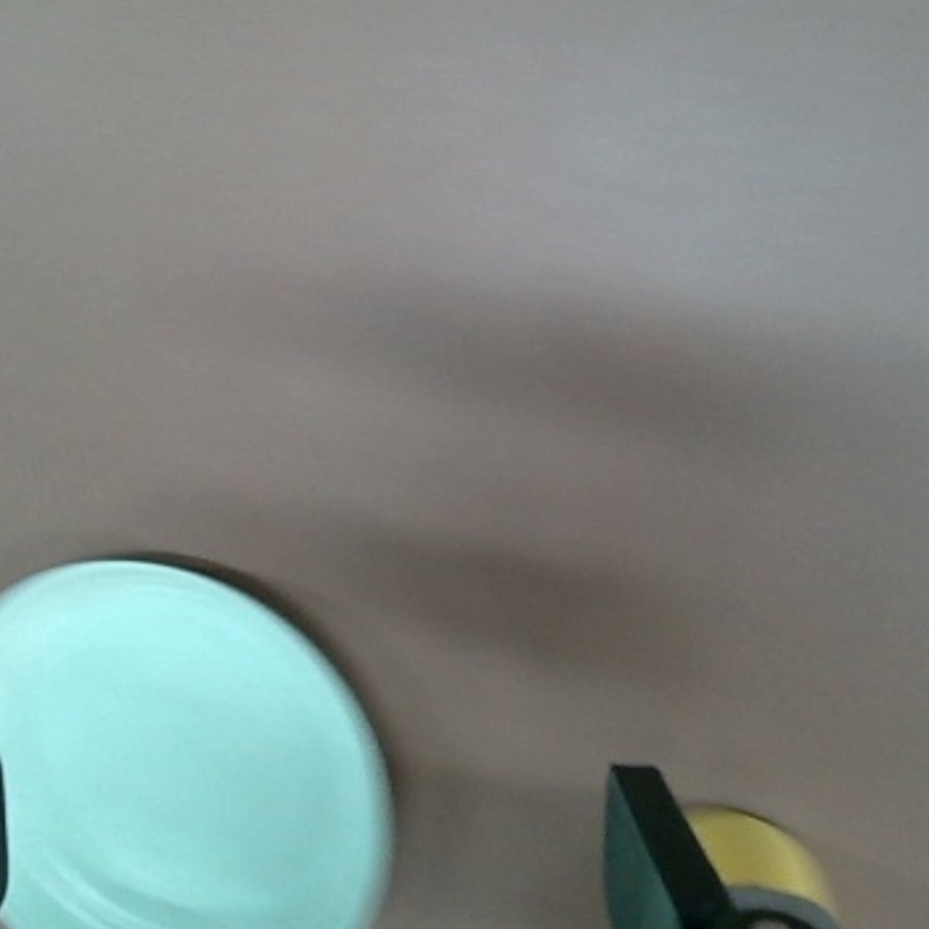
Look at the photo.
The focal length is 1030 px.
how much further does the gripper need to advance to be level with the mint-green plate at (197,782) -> 0.253 m.
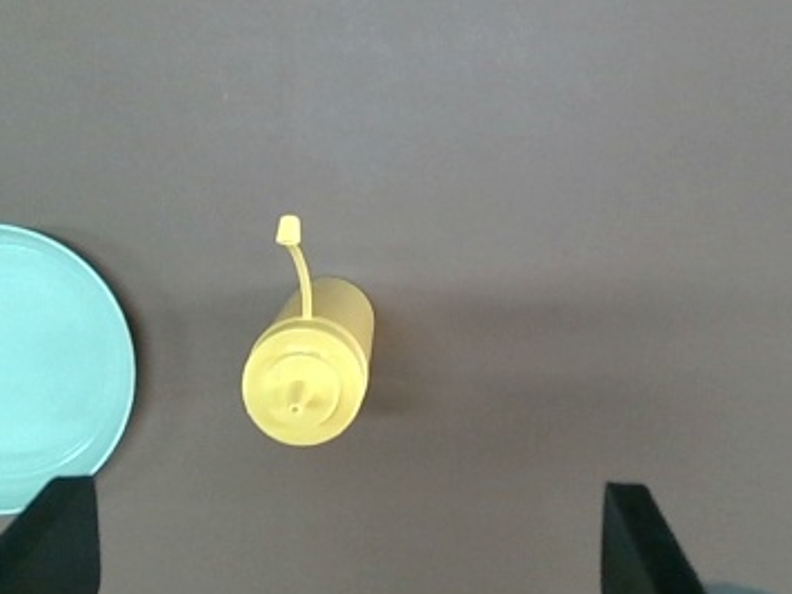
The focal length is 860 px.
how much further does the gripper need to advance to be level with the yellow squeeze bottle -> 0.257 m.
